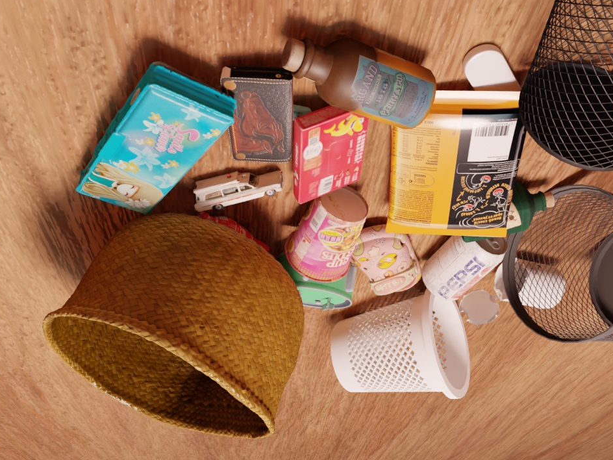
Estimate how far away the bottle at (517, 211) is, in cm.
83.2
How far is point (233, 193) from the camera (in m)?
0.721
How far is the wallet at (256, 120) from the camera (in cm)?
63.8
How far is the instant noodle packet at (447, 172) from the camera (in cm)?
73.1
